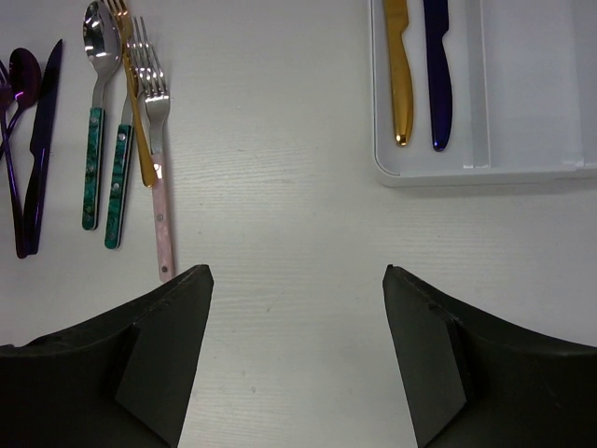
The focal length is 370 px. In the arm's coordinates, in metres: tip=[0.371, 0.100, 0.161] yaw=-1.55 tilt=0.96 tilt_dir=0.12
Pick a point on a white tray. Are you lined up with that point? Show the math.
White tray: at (476, 173)
Spot straight below the gripper: (327, 266)
Error right in the picture ≈ 0.108 m
Error up in the picture ≈ 0.065 m
Picture right, in the arm's axes = (cos(yaw), sin(yaw)) = (cos(-1.55), sin(-1.55)) = (0.021, -1.000)
Picture up, in the arm's axes = (-sin(yaw), cos(yaw)) = (1.000, 0.021)
Move = error right × picture right + error up × picture up = 0.108 × (0.021, -1.000) + 0.065 × (1.000, 0.021) = (0.067, -0.107) m
New position = tip + move = (0.371, 0.100) + (0.067, -0.107) = (0.438, -0.007) m
Distance to move = √(0.067² + (-0.107)²) = 0.126 m
Lined up (within 0.02 m)? 0.126 ≥ 0.02, so no
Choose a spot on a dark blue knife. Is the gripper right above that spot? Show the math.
Dark blue knife: at (437, 75)
Spot straight below the gripper: (327, 266)
Error right in the picture ≈ 0.092 m
Error up in the picture ≈ 0.153 m
Picture right, in the arm's axes = (cos(yaw), sin(yaw)) = (cos(-1.55), sin(-1.55)) = (0.021, -1.000)
Picture up, in the arm's axes = (-sin(yaw), cos(yaw)) = (1.000, 0.021)
Move = error right × picture right + error up × picture up = 0.092 × (0.021, -1.000) + 0.153 × (1.000, 0.021) = (0.155, -0.089) m
New position = tip + move = (0.371, 0.100) + (0.155, -0.089) = (0.526, 0.011) m
Distance to move = √(0.155² + (-0.089)²) = 0.179 m
Lined up (within 0.02 m)? 0.179 ≥ 0.02, so no
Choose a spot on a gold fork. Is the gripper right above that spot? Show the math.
Gold fork: at (137, 112)
Spot straight below the gripper: (327, 266)
Error right in the picture ≈ -0.171 m
Error up in the picture ≈ 0.142 m
Picture right, in the arm's axes = (cos(yaw), sin(yaw)) = (cos(-1.55), sin(-1.55)) = (0.021, -1.000)
Picture up, in the arm's axes = (-sin(yaw), cos(yaw)) = (1.000, 0.021)
Move = error right × picture right + error up × picture up = -0.171 × (0.021, -1.000) + 0.142 × (1.000, 0.021) = (0.138, 0.174) m
New position = tip + move = (0.371, 0.100) + (0.138, 0.174) = (0.509, 0.274) m
Distance to move = √(0.138² + 0.174²) = 0.222 m
Lined up (within 0.02 m)? 0.222 ≥ 0.02, so no
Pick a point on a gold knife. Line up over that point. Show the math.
Gold knife: at (399, 75)
Spot straight below the gripper: (327, 266)
Error right in the picture ≈ 0.063 m
Error up in the picture ≈ 0.155 m
Picture right, in the arm's axes = (cos(yaw), sin(yaw)) = (cos(-1.55), sin(-1.55)) = (0.021, -1.000)
Picture up, in the arm's axes = (-sin(yaw), cos(yaw)) = (1.000, 0.021)
Move = error right × picture right + error up × picture up = 0.063 × (0.021, -1.000) + 0.155 × (1.000, 0.021) = (0.156, -0.060) m
New position = tip + move = (0.371, 0.100) + (0.156, -0.060) = (0.527, 0.040) m
Distance to move = √(0.156² + (-0.060)²) = 0.167 m
Lined up already (within 0.02 m)? 0.167 ≥ 0.02, so no
